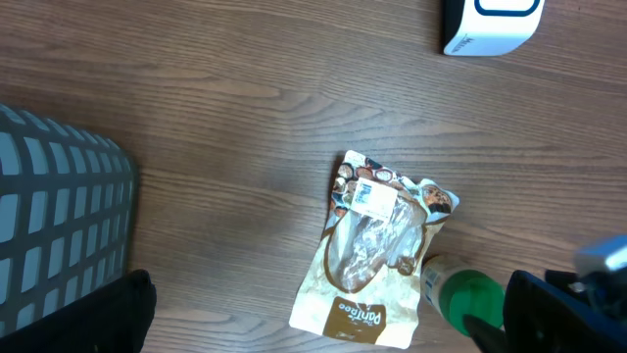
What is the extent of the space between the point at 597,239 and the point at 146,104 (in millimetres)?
610

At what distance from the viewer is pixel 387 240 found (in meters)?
0.381

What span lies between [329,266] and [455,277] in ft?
0.463

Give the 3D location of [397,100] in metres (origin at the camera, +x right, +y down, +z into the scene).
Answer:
(0.102, -0.096, 0.398)

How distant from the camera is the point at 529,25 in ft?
1.133

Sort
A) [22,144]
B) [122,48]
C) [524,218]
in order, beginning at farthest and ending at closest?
[524,218], [122,48], [22,144]

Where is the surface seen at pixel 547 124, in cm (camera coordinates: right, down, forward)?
(30.5, -7.0, 41.5)

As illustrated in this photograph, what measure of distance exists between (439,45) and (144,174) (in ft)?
1.300

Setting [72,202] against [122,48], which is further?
[122,48]

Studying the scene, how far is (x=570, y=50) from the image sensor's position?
1.358ft

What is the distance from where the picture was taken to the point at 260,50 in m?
0.383

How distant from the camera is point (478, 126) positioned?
16.06 inches

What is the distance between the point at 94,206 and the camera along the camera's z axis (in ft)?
0.862

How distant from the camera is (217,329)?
0.394m

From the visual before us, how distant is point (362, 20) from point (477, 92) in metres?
0.173

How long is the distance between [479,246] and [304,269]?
23.1cm

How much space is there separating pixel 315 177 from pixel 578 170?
35.3cm

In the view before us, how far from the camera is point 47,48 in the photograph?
364 millimetres

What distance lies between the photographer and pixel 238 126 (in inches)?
15.12

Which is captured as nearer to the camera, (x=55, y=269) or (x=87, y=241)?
(x=55, y=269)

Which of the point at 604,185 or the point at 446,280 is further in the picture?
the point at 604,185

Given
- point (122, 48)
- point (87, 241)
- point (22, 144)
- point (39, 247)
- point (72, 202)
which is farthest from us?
point (122, 48)

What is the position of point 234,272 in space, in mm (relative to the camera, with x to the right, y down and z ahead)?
(-100, 117, 392)
